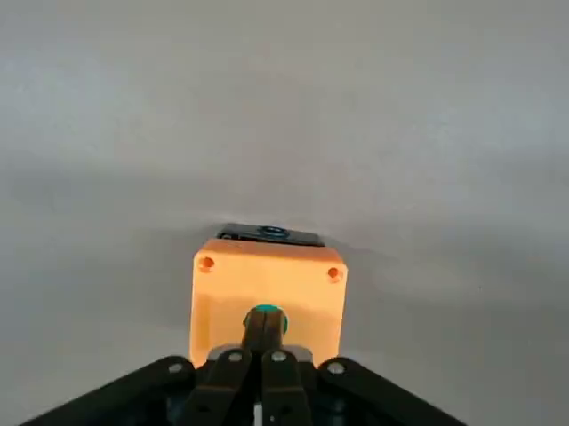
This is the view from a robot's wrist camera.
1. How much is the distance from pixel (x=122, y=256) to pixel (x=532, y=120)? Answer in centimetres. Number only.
30.8
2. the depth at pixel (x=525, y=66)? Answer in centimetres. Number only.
23.6
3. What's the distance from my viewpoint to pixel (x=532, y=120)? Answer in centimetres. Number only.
24.1
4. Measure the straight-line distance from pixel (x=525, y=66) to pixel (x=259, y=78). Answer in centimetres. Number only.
18.4
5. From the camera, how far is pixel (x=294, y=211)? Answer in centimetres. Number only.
24.6
